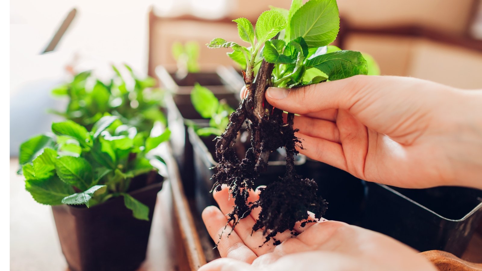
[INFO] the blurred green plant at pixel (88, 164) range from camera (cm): 32
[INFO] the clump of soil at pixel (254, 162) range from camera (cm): 29
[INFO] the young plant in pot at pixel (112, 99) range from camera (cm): 50
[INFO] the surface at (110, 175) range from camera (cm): 33
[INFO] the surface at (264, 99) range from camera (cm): 29
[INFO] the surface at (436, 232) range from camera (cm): 29
